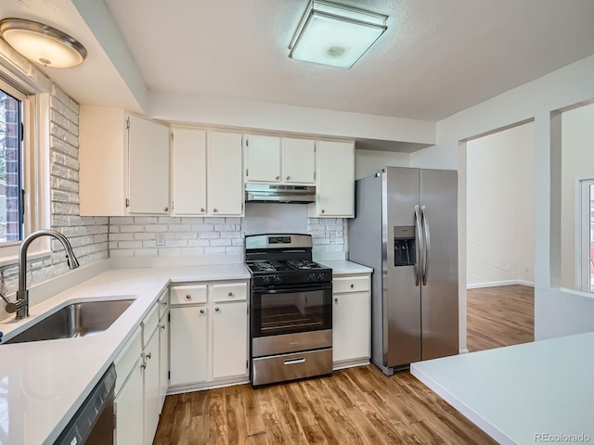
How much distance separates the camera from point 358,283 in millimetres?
2721

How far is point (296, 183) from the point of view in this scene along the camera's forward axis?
2785 millimetres

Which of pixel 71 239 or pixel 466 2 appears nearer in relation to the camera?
pixel 466 2

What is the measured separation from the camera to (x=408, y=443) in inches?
70.5

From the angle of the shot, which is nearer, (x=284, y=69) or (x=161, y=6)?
(x=161, y=6)

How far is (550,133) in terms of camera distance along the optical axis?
211 cm

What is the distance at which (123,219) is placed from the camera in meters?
2.61

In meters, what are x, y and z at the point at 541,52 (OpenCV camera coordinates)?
(1.60, -1.12, 1.84)

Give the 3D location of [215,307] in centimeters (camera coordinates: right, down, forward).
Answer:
(-67, 70, 232)

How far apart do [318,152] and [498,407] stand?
2.44 meters

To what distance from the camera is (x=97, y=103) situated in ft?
6.70

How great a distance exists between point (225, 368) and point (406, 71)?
2.74 m

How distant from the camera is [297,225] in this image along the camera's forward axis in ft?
10.2

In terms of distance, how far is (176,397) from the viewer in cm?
226

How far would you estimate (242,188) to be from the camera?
8.64ft

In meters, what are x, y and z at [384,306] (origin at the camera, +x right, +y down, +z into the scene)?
(0.81, 0.77, 2.59)

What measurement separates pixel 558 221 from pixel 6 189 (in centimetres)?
359

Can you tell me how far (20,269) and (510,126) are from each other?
3.52 m

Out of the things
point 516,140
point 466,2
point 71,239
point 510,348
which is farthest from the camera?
point 516,140

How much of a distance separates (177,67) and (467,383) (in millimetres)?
2417

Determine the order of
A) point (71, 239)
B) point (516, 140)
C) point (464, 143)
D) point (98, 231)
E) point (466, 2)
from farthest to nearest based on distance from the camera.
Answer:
point (516, 140), point (464, 143), point (98, 231), point (71, 239), point (466, 2)

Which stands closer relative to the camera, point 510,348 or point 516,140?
point 510,348

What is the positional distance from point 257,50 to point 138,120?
3.68ft
